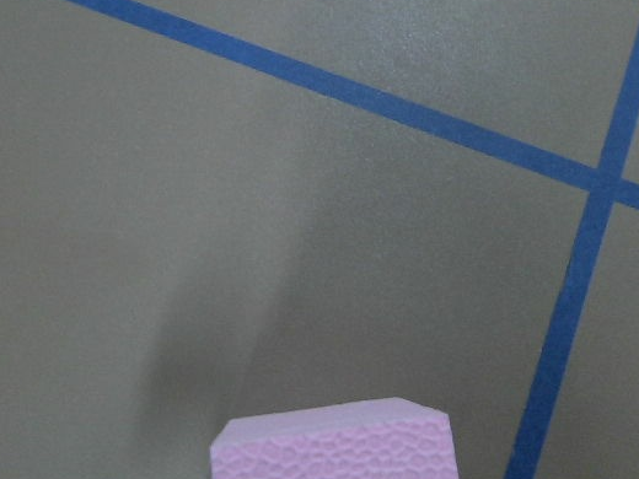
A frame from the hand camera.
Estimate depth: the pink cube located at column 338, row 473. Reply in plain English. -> From the viewpoint of this photo, the pink cube located at column 338, row 473 is 14.2 cm away.
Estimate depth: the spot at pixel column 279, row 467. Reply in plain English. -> From the viewpoint of this photo, the spot at pixel column 279, row 467 is 14.1 cm away.
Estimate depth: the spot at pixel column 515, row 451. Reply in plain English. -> From the viewpoint of this photo, the spot at pixel column 515, row 451 is 20.8 cm away.
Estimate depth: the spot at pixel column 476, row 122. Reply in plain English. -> From the viewpoint of this photo, the spot at pixel column 476, row 122 is 23.0 cm away.
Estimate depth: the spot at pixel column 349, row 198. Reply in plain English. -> From the viewpoint of this photo, the spot at pixel column 349, row 198 is 22.1 cm away.
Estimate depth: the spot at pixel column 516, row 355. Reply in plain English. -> From the viewpoint of this photo, the spot at pixel column 516, row 355 is 21.4 cm away.
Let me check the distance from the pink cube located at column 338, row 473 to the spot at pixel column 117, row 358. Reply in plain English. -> The distance from the pink cube located at column 338, row 473 to the spot at pixel column 117, row 358 is 10.1 cm.
